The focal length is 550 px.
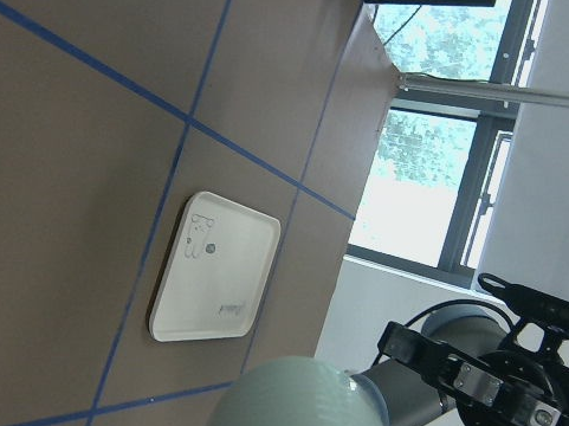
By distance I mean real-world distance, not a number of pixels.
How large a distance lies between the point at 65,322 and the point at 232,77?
1.305ft

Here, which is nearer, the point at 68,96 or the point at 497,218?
the point at 68,96

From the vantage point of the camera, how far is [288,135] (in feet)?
3.193

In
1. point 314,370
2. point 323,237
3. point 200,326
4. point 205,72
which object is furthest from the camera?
point 323,237

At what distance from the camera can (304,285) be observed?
1223 mm

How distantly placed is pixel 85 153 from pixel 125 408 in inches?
14.71

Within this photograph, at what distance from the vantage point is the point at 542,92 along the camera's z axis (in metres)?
1.277

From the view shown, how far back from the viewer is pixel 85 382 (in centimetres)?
66.1

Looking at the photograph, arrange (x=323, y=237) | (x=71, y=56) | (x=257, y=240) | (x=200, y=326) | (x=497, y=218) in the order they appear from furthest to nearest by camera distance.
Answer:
(x=497, y=218)
(x=323, y=237)
(x=257, y=240)
(x=200, y=326)
(x=71, y=56)

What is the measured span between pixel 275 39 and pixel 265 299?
0.485 meters

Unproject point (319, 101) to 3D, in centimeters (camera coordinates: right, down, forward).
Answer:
(6.7, -21.4, 105.0)

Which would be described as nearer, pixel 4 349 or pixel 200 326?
pixel 4 349

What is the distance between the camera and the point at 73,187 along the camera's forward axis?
569 millimetres

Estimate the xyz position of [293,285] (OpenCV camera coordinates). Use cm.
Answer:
(2.0, 15.4, 116.8)

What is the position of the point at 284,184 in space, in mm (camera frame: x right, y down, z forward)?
(0, -53, 1006)

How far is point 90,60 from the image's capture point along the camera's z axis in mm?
549

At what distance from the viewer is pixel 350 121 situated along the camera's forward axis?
121.8cm

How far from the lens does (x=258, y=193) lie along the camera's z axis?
92.9 centimetres

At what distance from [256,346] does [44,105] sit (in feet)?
2.264

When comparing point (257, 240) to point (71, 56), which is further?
point (257, 240)

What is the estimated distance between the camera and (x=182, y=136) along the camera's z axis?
710 mm

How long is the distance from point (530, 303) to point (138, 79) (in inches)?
18.07

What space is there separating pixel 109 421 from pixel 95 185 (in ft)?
1.091
